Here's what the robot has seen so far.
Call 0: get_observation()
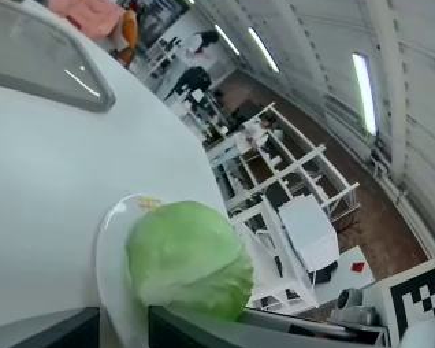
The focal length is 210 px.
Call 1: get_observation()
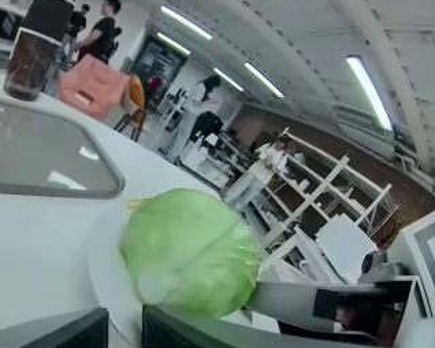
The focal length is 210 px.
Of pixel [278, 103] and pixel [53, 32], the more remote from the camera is pixel [278, 103].
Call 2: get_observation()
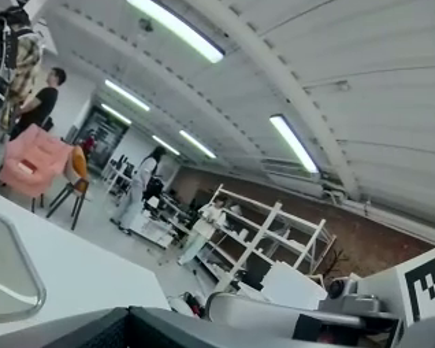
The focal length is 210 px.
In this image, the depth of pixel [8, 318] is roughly 4.6 inches.
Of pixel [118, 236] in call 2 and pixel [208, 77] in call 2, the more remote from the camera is pixel [208, 77] in call 2.
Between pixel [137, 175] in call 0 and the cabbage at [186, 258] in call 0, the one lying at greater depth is pixel [137, 175] in call 0.
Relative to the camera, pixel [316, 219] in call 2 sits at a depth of 160.4 inches.
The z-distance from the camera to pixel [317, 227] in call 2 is 131.6 inches.
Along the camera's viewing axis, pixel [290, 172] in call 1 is 191.2 inches out.
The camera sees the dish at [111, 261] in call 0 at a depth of 4.3 inches.
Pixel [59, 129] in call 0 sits 5.4 inches from the camera.
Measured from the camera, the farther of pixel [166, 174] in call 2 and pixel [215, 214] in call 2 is pixel [166, 174] in call 2.
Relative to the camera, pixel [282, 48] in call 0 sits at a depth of 184.0 inches.
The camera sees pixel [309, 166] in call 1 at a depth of 185.3 inches.
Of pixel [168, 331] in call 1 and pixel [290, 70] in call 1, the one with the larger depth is pixel [290, 70] in call 1.
